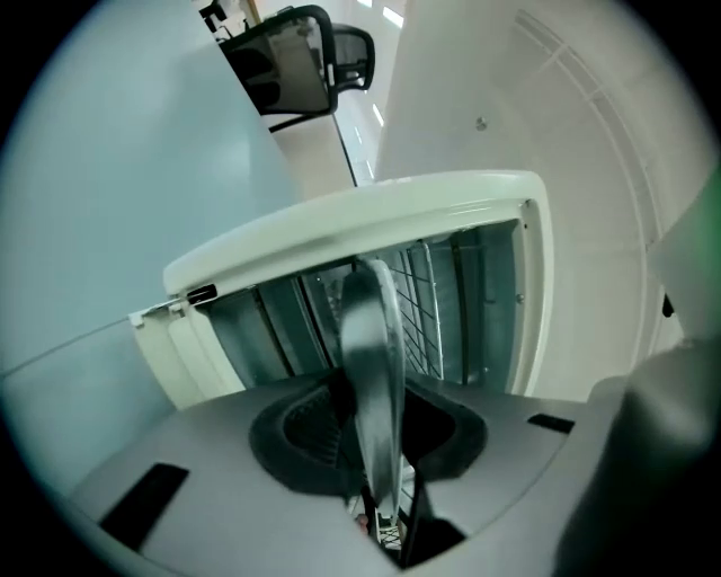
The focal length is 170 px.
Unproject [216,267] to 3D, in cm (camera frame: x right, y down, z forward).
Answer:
(-7.6, -1.0, 7.2)

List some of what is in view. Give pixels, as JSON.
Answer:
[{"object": "wire rack", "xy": [434, 299]}]

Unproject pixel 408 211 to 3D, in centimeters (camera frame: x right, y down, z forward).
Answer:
(2.5, -4.2, 8.8)

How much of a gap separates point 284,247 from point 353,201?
0.04 meters

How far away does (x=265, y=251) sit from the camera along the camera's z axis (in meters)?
0.07

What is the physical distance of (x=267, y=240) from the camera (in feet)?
0.23

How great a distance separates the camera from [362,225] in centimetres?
8.9

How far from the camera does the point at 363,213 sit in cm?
8.5

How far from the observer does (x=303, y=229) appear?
0.237ft

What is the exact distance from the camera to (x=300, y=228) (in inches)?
2.77

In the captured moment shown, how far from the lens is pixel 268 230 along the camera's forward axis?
0.07 m

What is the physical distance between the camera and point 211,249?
0.07 metres
